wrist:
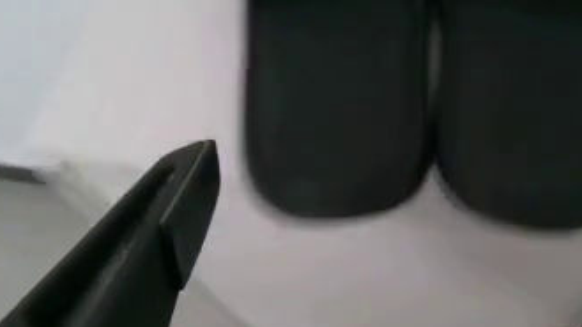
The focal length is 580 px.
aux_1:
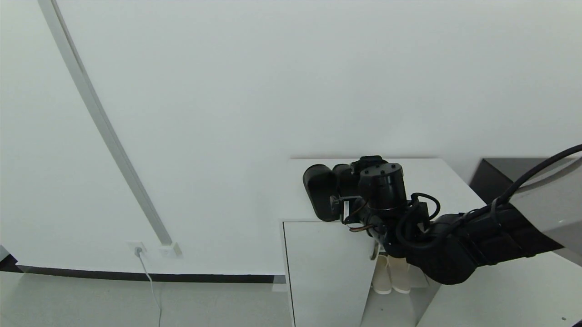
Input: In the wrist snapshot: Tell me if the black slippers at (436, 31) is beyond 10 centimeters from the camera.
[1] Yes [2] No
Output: 1
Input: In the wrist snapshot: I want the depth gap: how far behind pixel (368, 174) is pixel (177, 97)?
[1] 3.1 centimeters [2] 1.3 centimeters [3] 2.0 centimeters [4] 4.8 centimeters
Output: 4
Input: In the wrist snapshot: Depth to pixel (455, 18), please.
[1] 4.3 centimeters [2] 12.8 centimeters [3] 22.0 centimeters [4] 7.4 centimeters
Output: 3
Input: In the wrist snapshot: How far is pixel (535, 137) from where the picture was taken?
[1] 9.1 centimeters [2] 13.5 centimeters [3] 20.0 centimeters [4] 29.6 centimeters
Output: 3
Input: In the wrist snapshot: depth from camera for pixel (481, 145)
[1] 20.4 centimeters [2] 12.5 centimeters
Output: 1
